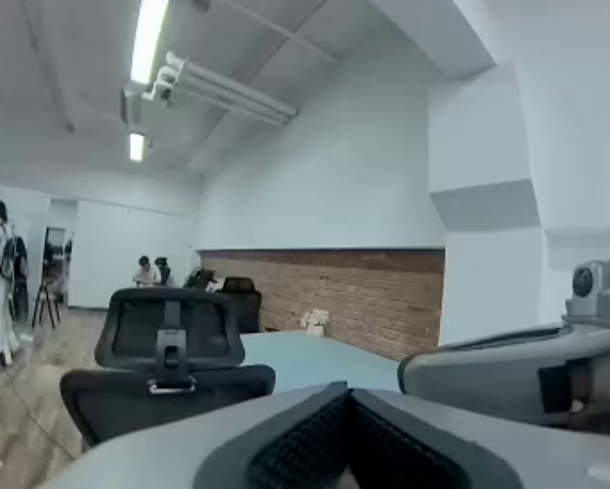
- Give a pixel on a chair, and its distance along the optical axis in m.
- (170, 364), 0.547 metres
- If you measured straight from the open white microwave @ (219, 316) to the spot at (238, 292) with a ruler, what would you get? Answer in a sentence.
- I can't spot any open white microwave.
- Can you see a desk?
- yes
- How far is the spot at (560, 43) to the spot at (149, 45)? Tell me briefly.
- Roughly 2.584 metres.
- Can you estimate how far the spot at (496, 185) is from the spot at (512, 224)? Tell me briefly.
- Roughly 0.205 metres in a straight line.
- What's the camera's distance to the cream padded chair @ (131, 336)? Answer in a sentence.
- I don't see any cream padded chair in this image.
